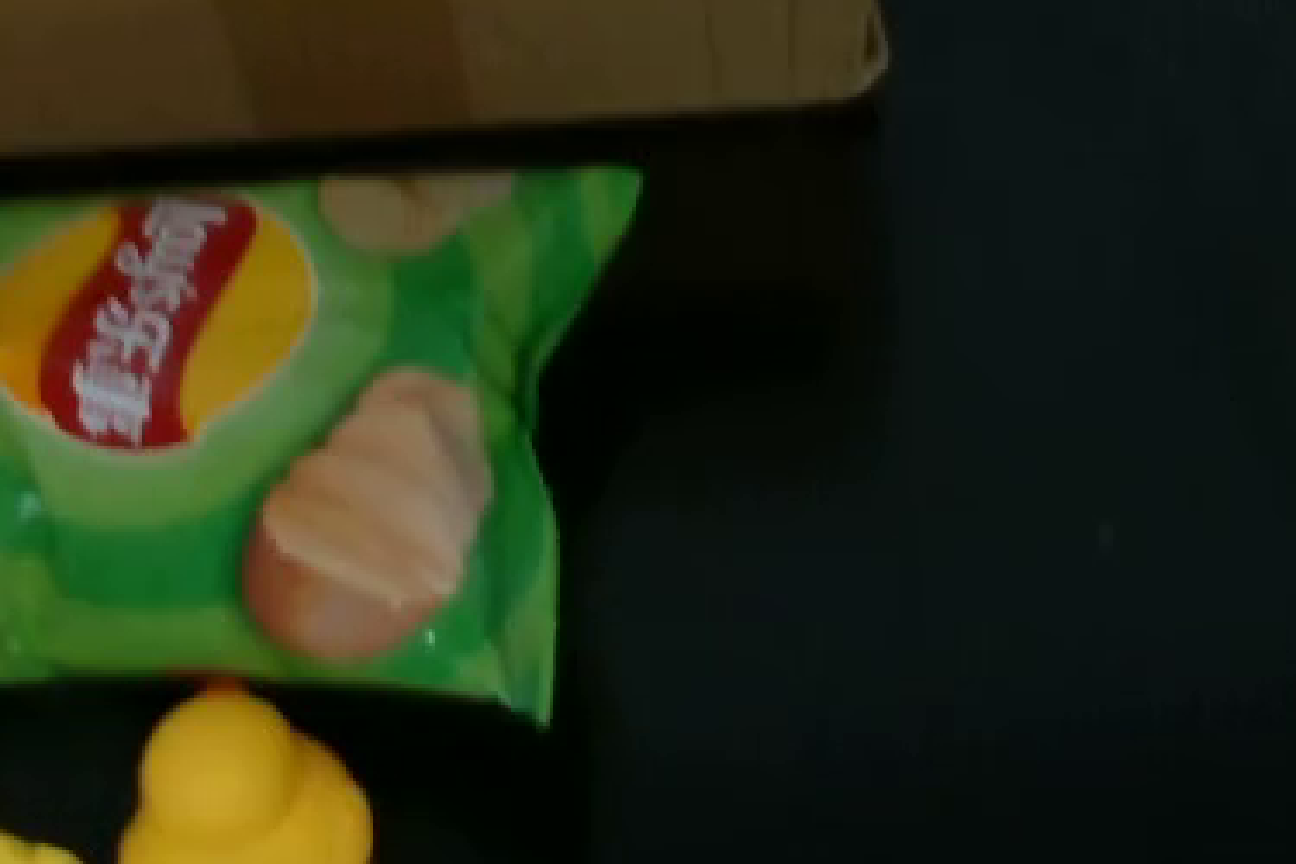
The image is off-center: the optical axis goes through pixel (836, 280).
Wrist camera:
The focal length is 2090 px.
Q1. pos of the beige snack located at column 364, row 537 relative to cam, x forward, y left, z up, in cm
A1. (39.2, 8.8, -4.8)

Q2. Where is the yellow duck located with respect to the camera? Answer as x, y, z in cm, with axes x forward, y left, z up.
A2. (39.8, 11.1, -10.7)

